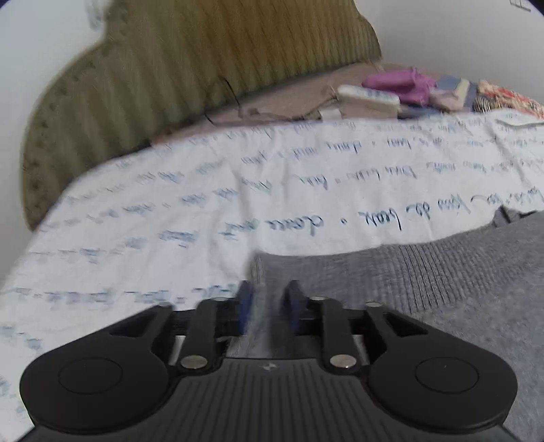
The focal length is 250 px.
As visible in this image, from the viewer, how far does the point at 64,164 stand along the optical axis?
456 millimetres

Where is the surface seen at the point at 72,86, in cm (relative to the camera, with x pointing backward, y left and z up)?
(-39.9, 46.9, 33.1)

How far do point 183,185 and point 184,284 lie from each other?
0.152m

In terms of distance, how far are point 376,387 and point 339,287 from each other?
11.7 cm

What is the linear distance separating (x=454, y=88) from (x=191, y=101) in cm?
99.7

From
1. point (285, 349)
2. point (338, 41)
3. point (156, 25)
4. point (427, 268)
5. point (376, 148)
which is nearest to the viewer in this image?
point (285, 349)

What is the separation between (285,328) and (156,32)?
0.737m

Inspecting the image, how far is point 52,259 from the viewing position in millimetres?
237

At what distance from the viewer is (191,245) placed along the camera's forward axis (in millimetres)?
221

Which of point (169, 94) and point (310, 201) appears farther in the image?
point (169, 94)

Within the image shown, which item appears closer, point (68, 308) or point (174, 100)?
point (68, 308)

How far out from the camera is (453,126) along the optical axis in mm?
328

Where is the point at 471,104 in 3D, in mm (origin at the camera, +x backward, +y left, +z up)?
(-581, -681, 410)

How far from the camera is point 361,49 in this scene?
1.181m

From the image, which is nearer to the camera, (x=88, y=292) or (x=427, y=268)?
(x=427, y=268)

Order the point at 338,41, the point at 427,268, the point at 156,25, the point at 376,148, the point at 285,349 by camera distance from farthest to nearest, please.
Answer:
the point at 338,41, the point at 156,25, the point at 376,148, the point at 427,268, the point at 285,349

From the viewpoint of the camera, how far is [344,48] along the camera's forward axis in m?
1.075

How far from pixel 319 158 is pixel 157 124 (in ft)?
1.709

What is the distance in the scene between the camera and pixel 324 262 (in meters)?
0.182

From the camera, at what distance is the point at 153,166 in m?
0.349

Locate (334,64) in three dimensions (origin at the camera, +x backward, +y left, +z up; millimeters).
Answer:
(-1064, -326, 811)

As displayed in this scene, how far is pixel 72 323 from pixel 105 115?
1.765ft

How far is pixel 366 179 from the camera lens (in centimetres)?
24.9
